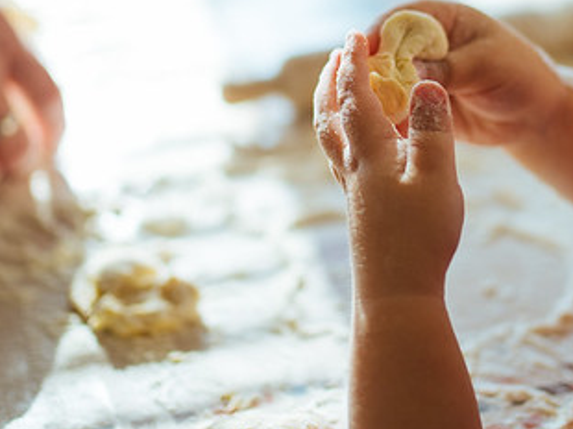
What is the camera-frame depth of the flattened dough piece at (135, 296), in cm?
75.9
